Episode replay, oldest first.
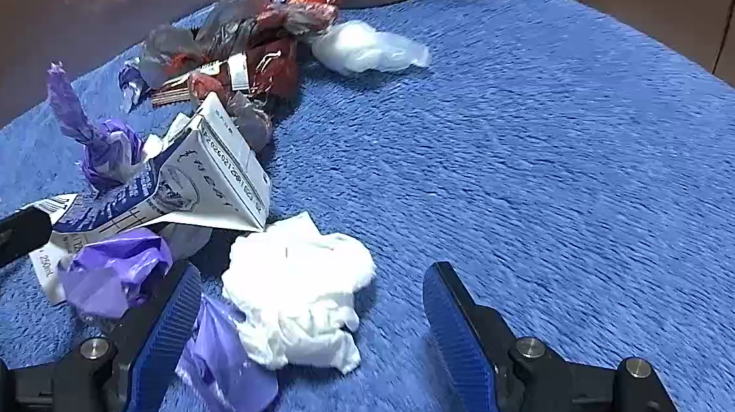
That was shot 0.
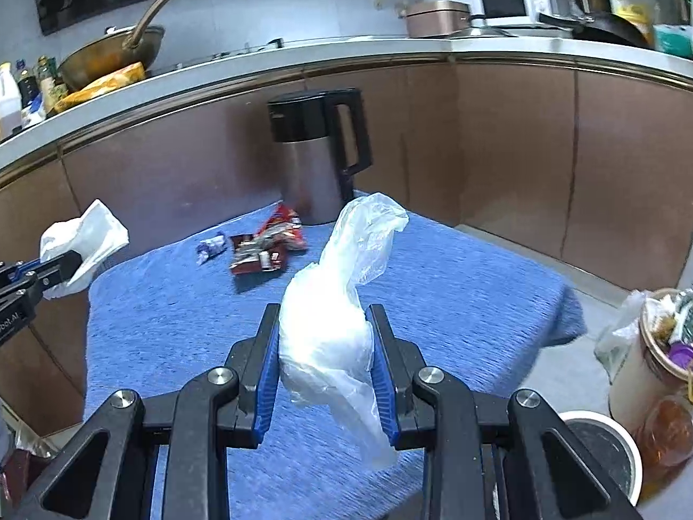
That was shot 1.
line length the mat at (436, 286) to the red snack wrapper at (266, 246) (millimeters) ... 258
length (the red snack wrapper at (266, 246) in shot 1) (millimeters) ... 83
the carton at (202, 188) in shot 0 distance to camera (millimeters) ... 158
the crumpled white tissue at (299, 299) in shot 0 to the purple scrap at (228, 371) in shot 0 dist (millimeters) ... 39
